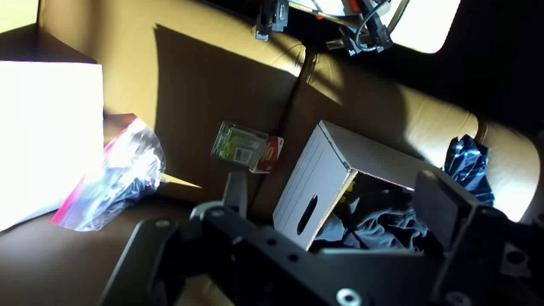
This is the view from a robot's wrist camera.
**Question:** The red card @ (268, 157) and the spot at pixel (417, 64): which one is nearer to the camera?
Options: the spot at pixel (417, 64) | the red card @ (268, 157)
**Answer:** the red card @ (268, 157)

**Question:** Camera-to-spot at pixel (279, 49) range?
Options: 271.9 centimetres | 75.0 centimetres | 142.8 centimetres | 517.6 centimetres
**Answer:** 75.0 centimetres

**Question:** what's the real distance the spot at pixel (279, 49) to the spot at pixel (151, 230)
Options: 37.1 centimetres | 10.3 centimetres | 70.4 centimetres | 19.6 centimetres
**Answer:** 70.4 centimetres

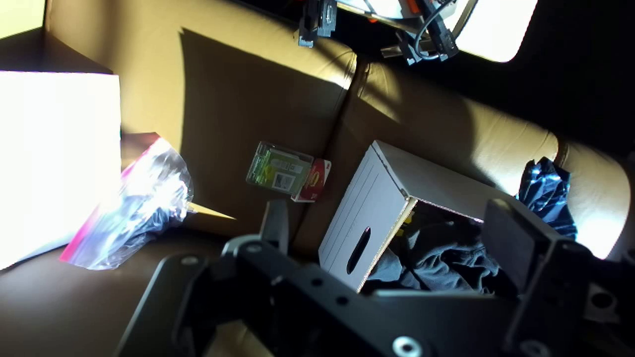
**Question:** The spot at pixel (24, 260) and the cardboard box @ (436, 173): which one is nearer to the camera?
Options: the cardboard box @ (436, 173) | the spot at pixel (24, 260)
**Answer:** the spot at pixel (24, 260)

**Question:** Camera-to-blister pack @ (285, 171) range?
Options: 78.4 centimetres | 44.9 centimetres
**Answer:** 78.4 centimetres

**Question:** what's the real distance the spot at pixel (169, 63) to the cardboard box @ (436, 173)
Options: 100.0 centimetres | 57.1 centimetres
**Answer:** 57.1 centimetres

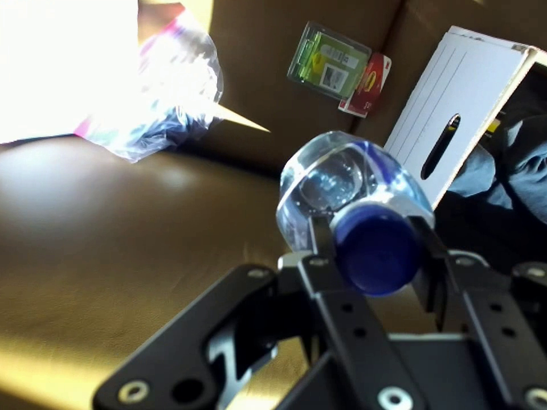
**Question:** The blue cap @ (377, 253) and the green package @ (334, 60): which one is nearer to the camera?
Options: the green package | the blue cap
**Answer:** the blue cap

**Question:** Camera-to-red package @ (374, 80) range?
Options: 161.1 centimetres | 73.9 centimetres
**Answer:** 73.9 centimetres

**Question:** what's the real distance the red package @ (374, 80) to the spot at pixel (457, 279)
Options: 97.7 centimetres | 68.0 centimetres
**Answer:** 68.0 centimetres

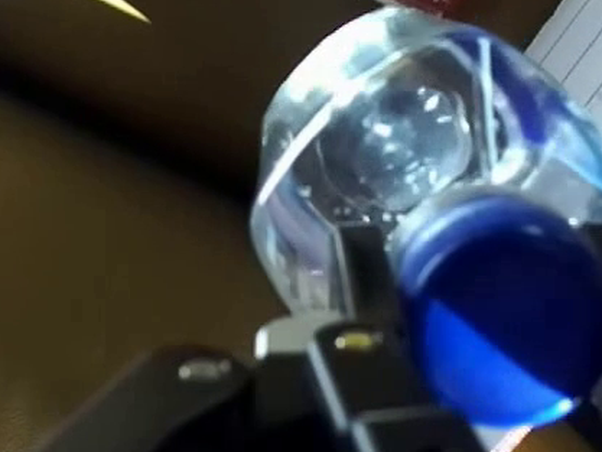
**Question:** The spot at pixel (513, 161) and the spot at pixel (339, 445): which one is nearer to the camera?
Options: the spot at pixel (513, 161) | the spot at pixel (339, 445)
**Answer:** the spot at pixel (339, 445)

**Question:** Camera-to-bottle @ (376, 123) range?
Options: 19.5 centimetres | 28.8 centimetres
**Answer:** 19.5 centimetres

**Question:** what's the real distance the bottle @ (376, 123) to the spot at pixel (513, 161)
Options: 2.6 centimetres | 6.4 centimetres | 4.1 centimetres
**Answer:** 2.6 centimetres

